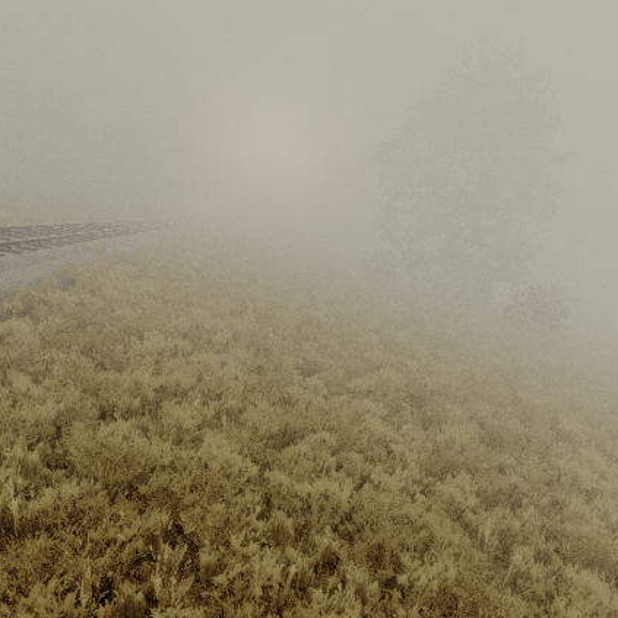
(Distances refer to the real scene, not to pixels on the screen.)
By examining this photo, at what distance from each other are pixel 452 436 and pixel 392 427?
1.08 meters

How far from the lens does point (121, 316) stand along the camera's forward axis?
10.7 metres

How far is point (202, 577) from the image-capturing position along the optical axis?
3985 mm

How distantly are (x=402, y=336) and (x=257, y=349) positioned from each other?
6697 millimetres

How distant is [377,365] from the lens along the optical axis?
1238 centimetres

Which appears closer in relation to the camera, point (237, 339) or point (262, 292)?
point (237, 339)

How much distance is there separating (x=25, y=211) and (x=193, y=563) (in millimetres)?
28531

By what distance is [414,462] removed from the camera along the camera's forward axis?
21.8 ft

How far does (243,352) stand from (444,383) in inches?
198

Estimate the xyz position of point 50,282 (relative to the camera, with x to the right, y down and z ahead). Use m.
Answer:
(-5.96, -0.58, 10.66)

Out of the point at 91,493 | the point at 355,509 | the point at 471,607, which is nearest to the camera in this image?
the point at 471,607

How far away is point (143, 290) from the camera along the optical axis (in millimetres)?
13969

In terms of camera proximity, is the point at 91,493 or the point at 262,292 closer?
the point at 91,493

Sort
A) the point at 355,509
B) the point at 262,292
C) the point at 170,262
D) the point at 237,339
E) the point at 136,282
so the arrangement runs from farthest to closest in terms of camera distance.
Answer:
the point at 170,262, the point at 262,292, the point at 136,282, the point at 237,339, the point at 355,509

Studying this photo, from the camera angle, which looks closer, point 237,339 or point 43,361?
point 43,361

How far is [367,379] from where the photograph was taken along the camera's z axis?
30.4 ft

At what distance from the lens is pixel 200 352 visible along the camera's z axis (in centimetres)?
927

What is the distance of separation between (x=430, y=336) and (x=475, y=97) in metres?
26.4

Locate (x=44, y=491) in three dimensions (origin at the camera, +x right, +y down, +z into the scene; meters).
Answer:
(-2.48, 1.72, 4.20)

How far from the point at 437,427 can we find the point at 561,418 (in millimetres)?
3629
